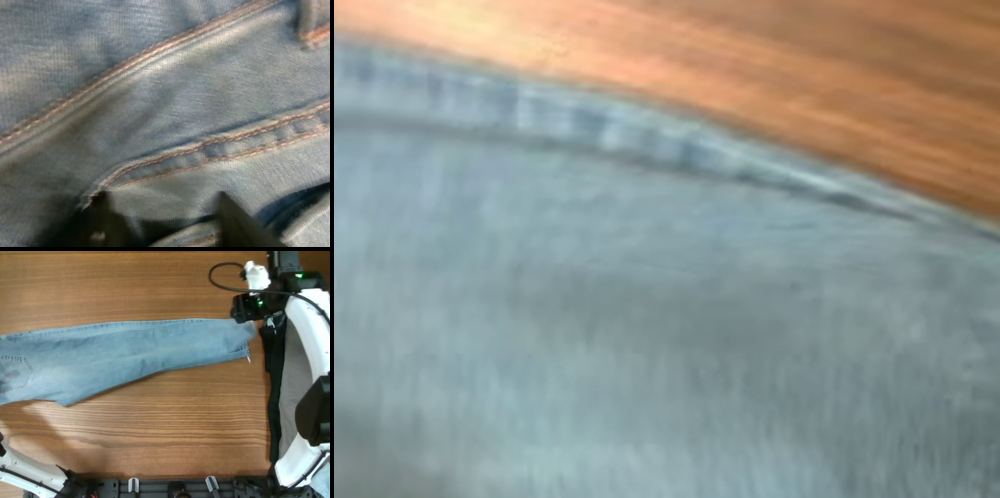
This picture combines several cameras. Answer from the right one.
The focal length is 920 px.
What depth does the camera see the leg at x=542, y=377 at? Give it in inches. That's 10.3 in.
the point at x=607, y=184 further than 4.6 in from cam Yes
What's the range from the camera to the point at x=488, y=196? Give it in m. Its depth is about 0.269 m.
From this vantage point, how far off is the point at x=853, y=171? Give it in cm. 22.9 cm or so.
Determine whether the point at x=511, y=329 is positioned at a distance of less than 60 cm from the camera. Yes
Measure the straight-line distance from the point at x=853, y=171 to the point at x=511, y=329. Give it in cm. That's roughly 10.4 cm.
